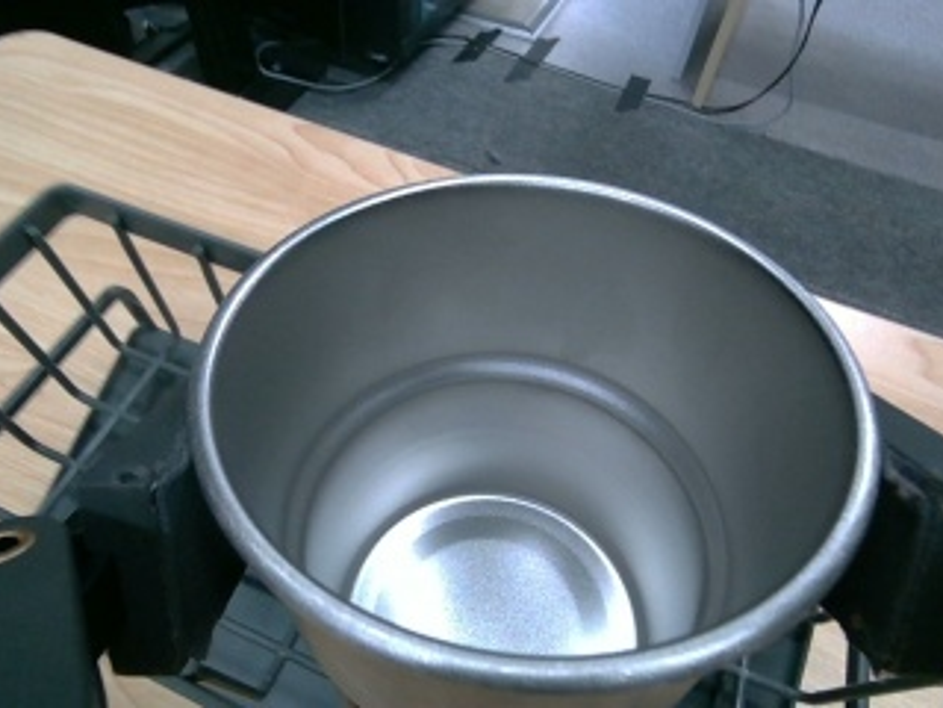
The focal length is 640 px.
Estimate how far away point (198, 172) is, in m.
0.326
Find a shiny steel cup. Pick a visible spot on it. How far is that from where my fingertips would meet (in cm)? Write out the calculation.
Where the fingertips would meet: at (503, 391), depth: about 11.2 cm
Shiny steel cup: at (534, 420), depth: about 11.3 cm
Ahead = object depth - fingertip depth = 11.3 - 11.2 = 0.1 cm
Right of the fingertips: about 0.6 cm
Down from the fingertips: about 0.5 cm
Total distance = sqrt(ahead^2 + right^2 + down^2) = sqrt(0.1^2 + 0.6^2 + 0.5^2) = 0.8 cm
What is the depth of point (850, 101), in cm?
142.9
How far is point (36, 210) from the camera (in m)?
0.166
